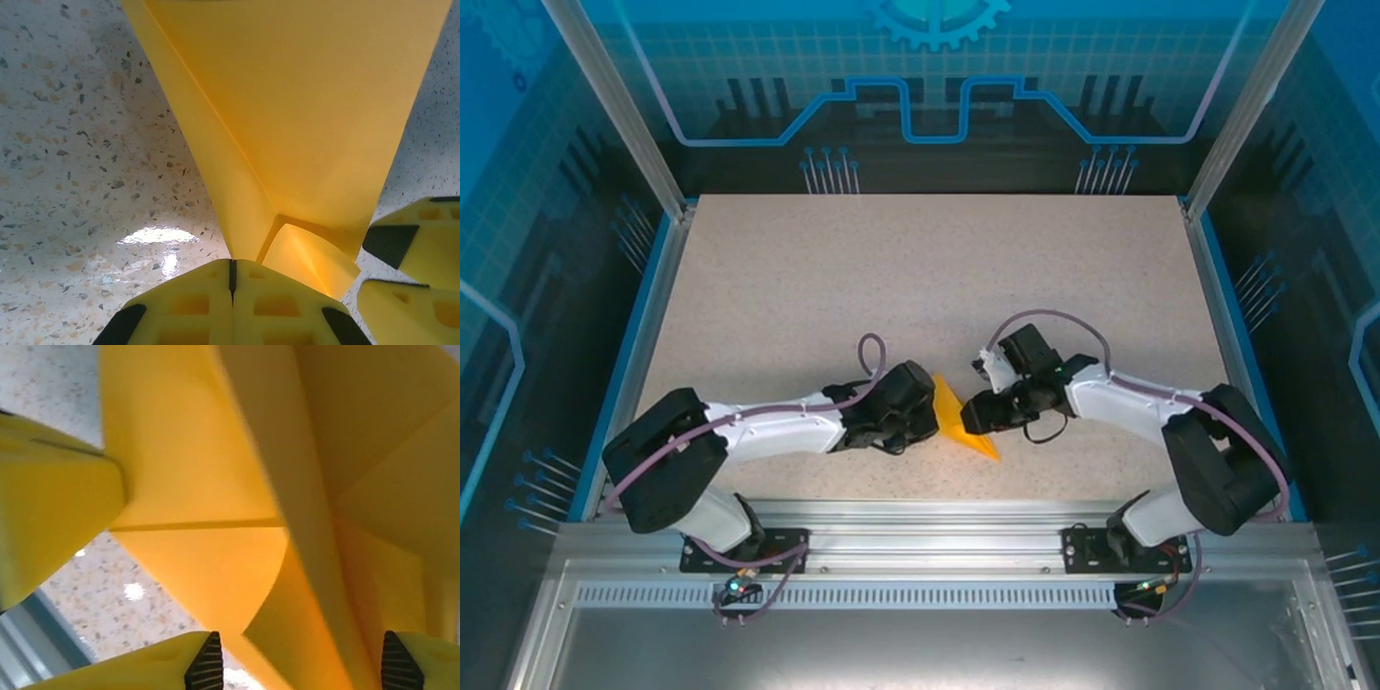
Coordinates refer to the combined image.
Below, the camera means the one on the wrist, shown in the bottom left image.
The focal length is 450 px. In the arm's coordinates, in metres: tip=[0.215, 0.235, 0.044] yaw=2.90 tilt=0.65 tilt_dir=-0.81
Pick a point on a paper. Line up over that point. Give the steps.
Paper: pixel (214, 435)
Spot straight below the gripper: (373, 597)
Error right in the picture ≈ -0.037 m
Error up in the picture ≈ 0.045 m
Picture right, in the arm's axes = (cos(yaw), sin(yaw)) = (cos(2.90), sin(2.90)) = (-0.971, 0.239)
Picture up, in the arm's axes = (-sin(yaw), cos(yaw)) = (-0.239, -0.971)
Move = error right × picture right + error up × picture up = -0.037 × (-0.971, 0.239) + 0.045 × (-0.239, -0.971) = (0.025, -0.053) m
Goal = tip + move = (0.215, 0.235) + (0.025, -0.053) = (0.240, 0.182) m
Distance to move = √(0.025² + (-0.053)²) = 0.059 m
Lined up before the move (within 0.02 m)? 0.059 ≥ 0.02, so no
